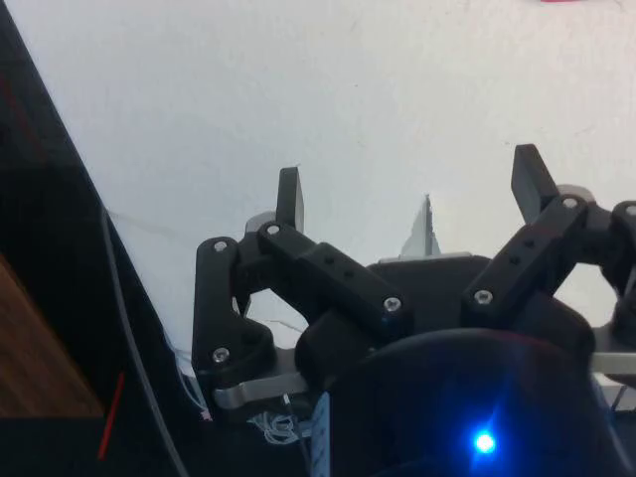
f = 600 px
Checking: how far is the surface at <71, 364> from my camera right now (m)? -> 1.139 meters
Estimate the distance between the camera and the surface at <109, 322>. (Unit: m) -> 1.476 meters
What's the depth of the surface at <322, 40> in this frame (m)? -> 0.557 meters
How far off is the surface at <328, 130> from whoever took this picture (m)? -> 0.631 meters
